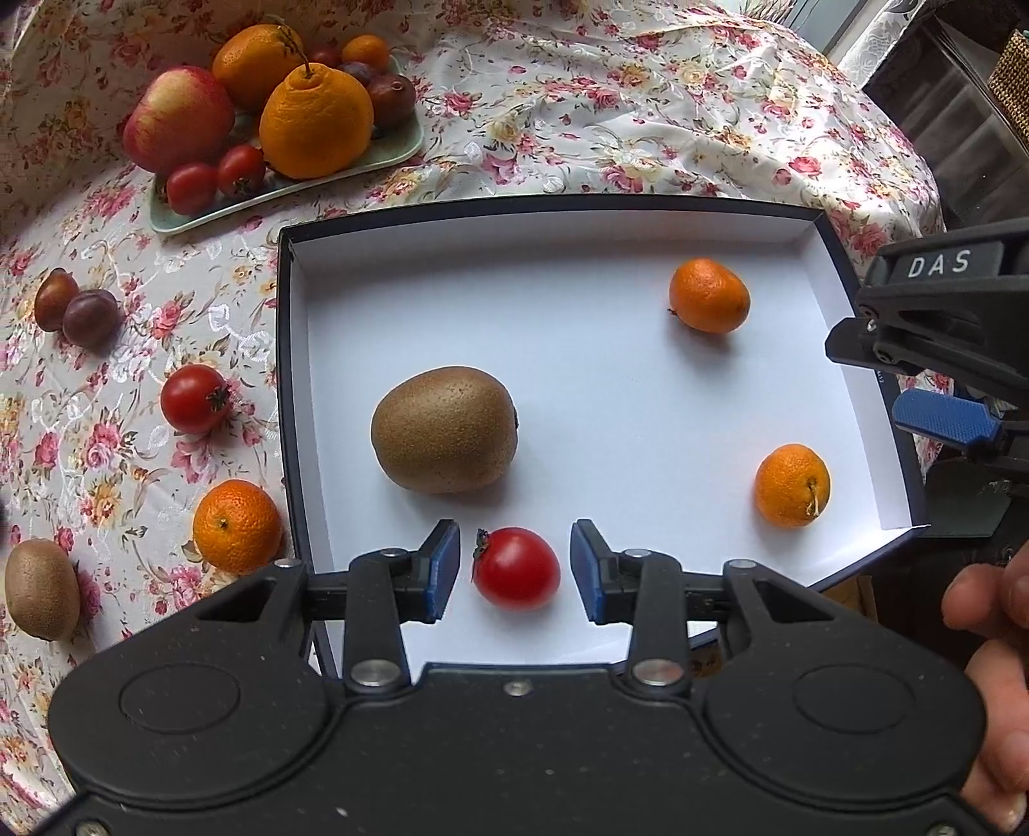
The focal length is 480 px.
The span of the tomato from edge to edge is 1.4 in.
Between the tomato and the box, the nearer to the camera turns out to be the tomato.
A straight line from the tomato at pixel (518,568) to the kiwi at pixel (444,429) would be 2.4 in long.
